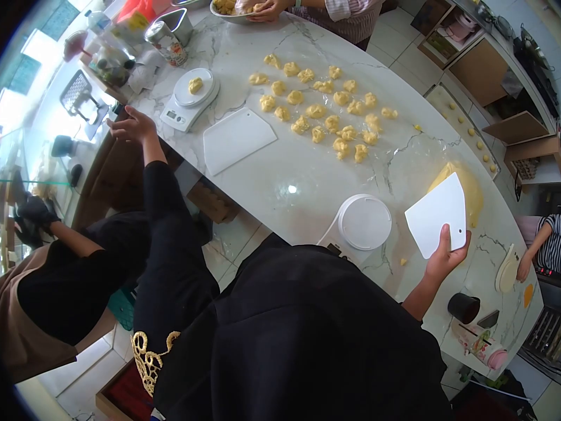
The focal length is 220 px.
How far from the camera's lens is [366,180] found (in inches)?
20.06

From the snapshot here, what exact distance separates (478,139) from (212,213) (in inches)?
60.37

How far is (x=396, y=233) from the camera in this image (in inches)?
19.98

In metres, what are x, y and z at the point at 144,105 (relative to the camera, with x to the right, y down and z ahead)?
(-0.457, -0.343, 0.550)

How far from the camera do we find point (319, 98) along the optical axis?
50.2 centimetres

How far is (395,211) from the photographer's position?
1.647ft

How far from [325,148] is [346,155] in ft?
0.185

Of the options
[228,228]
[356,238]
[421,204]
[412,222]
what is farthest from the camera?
[228,228]

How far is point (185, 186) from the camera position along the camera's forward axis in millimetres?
1127

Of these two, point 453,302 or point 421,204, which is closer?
point 421,204

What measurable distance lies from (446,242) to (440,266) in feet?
0.141

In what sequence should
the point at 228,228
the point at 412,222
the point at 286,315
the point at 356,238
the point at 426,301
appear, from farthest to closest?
the point at 228,228 → the point at 356,238 → the point at 412,222 → the point at 426,301 → the point at 286,315

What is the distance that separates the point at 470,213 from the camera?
43.6 centimetres

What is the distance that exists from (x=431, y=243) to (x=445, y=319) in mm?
423

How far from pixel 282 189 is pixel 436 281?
39.8cm

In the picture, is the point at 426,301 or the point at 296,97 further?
the point at 296,97

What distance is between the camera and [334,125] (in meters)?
0.501

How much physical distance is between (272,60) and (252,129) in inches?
8.71

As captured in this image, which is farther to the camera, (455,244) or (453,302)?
(453,302)

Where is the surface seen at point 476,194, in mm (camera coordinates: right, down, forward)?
(575, -51, 441)

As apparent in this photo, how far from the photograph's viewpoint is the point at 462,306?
456mm

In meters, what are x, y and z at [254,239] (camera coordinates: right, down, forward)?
(-0.170, 0.184, 1.383)

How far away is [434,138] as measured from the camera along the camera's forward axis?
49.0 centimetres
